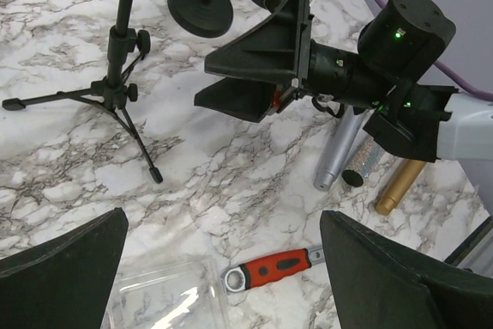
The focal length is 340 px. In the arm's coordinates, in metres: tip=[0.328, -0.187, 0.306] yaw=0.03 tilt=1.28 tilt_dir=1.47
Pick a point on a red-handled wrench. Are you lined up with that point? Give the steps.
Red-handled wrench: at (273, 267)
Where the gripper would land, going straight down: (137, 276)
Error right in the picture ≈ 0.174 m
Error up in the picture ≈ 0.018 m
Picture right, in the arm's axes = (cos(yaw), sin(yaw)) = (cos(0.03), sin(0.03)) = (1.000, 0.030)
Picture up, in the arm's axes = (-sin(yaw), cos(yaw)) = (-0.030, 1.000)
Move = error right × picture right + error up × picture up = 0.174 × (1.000, 0.030) + 0.018 × (-0.030, 1.000) = (0.173, 0.023) m
New position = tip + move = (0.328, -0.187) + (0.173, 0.023) = (0.501, -0.164) m
Distance to move = √(0.173² + 0.023²) = 0.175 m
Lined up (within 0.02 m)? 0.175 ≥ 0.02, so no
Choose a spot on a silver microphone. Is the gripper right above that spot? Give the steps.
Silver microphone: at (341, 152)
Where the gripper would land, going straight down: (137, 276)
Error right in the picture ≈ 0.296 m
Error up in the picture ≈ 0.203 m
Picture right, in the arm's axes = (cos(yaw), sin(yaw)) = (cos(0.03), sin(0.03)) = (1.000, 0.030)
Picture up, in the arm's axes = (-sin(yaw), cos(yaw)) = (-0.030, 1.000)
Move = error right × picture right + error up × picture up = 0.296 × (1.000, 0.030) + 0.203 × (-0.030, 1.000) = (0.290, 0.212) m
New position = tip + move = (0.328, -0.187) + (0.290, 0.212) = (0.618, 0.025) m
Distance to move = √(0.290² + 0.212²) = 0.359 m
Lined up (within 0.02 m)? 0.359 ≥ 0.02, so no
